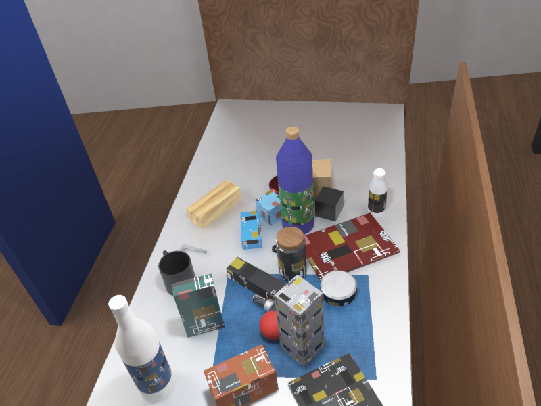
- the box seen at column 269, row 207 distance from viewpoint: 4.5 feet
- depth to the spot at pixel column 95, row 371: 7.1 feet
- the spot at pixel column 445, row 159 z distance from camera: 6.0 feet
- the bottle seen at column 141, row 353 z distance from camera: 3.1 feet
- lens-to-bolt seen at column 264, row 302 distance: 3.9 feet
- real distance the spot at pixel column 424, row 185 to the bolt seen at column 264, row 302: 6.1 feet
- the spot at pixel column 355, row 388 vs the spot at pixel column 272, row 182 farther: The spot at pixel column 272, row 182
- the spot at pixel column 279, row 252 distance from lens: 3.9 feet
